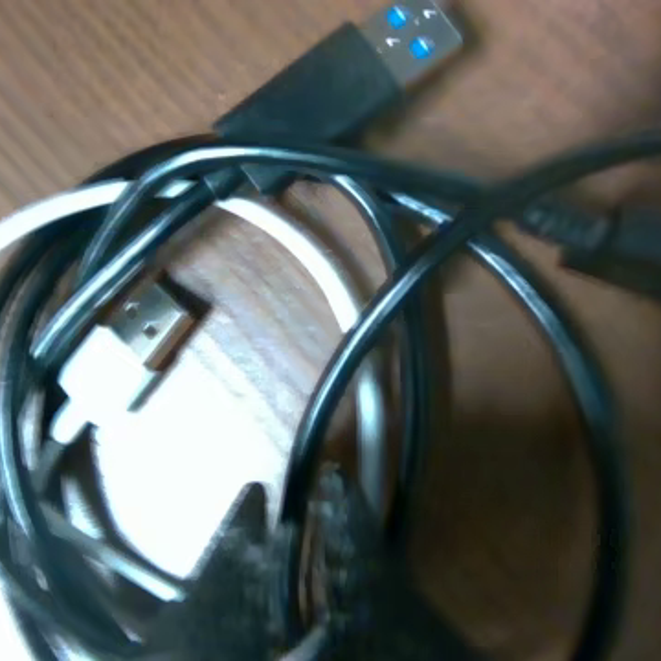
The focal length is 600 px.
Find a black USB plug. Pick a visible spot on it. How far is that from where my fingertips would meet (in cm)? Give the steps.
Where the fingertips would meet: at (281, 546), depth ≈ 9.5 cm
Black USB plug: at (314, 107), depth ≈ 10.0 cm
Forward = object depth - fingertip depth = 10.0 - 9.5 = 0.5 cm
Right of the fingertips ≈ 0.6 cm
Down from the fingertips ≈ -7.2 cm
Distance = √(forward² + right² + down²) = √(0.5² + 0.6² + (-7.2)²) = 7.2 cm
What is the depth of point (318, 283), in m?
0.108
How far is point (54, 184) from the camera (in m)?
0.117
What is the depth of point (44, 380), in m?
0.112
